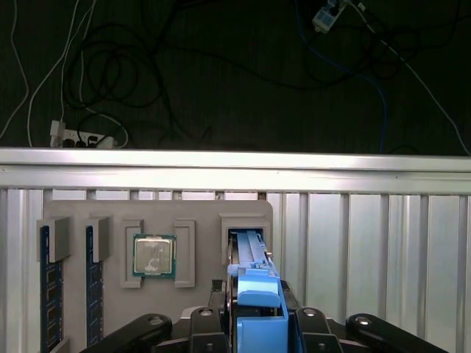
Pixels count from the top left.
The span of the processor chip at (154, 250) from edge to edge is 35 millimeters.
